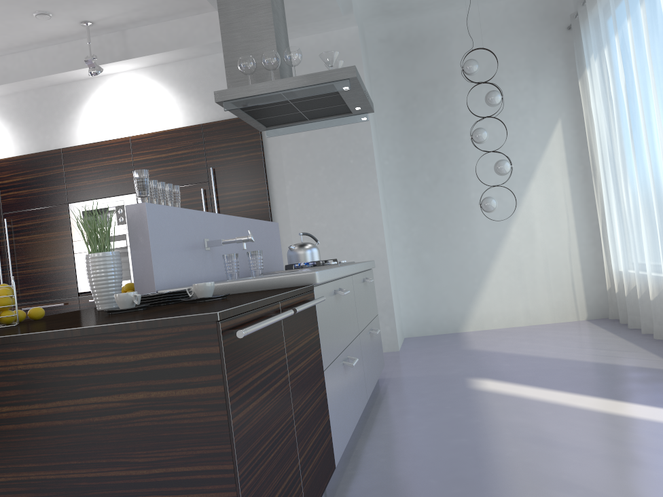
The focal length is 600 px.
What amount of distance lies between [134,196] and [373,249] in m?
2.55

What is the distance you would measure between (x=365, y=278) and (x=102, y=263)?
2018 millimetres

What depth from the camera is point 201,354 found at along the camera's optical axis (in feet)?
4.75

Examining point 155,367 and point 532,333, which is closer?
point 155,367

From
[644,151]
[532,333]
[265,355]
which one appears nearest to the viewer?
[265,355]

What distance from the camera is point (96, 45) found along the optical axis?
608 centimetres

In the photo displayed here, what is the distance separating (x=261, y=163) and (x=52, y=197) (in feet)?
7.69

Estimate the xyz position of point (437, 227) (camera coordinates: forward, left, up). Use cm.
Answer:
(662, -116, 23)

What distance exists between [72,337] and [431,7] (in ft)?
19.4

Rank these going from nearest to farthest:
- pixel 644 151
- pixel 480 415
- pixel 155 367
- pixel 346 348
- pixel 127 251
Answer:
pixel 155 367, pixel 346 348, pixel 480 415, pixel 644 151, pixel 127 251

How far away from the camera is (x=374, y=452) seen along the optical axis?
2911mm

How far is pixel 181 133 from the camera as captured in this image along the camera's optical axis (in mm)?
6167

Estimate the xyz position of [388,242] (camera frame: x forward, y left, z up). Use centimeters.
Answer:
(624, -59, 6)

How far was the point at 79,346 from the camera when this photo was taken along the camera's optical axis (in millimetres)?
1505

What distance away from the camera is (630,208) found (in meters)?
5.05

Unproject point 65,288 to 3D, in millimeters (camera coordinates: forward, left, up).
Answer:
(6406, 2838, -431)

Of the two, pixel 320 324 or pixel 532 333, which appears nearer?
pixel 320 324

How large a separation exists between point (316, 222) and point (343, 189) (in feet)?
1.39

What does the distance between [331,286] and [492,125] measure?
429 cm

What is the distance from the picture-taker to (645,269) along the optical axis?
16.3 feet

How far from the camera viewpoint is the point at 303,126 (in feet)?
15.3

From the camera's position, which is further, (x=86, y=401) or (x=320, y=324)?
(x=320, y=324)

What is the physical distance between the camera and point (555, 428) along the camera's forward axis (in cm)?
295
